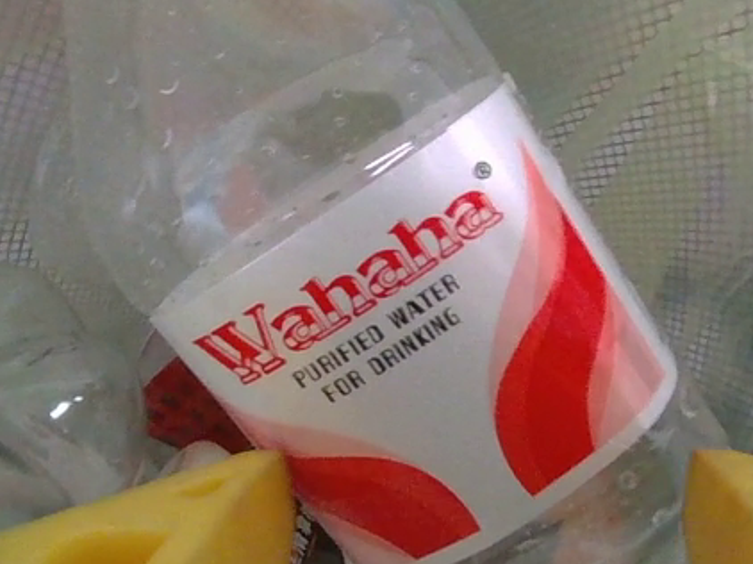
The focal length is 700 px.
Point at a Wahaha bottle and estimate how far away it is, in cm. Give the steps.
Location: (323, 193)
Opposite edges: (142, 310), (512, 90)
Apparent size = sqrt((512 - 142)^2 + (310 - 90)^2) = 430 px
Real size ≈ 5.4 cm
Distance from the camera = focal length * real size / apparent size = 700 * 5.4 / 430 = 8.8 cm
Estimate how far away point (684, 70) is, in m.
0.167
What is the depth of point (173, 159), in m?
0.083
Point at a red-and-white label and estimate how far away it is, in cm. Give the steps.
Location: (446, 354)
Opposite edges: (283, 450), (605, 248)
Apparent size = sqrt((605 - 283)^2 + (450 - 248)^2) = 380 px
Real size ≈ 4.8 cm
Distance from the camera = focal length * real size / apparent size = 700 * 4.8 / 380 = 8.8 cm
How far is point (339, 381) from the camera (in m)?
0.083
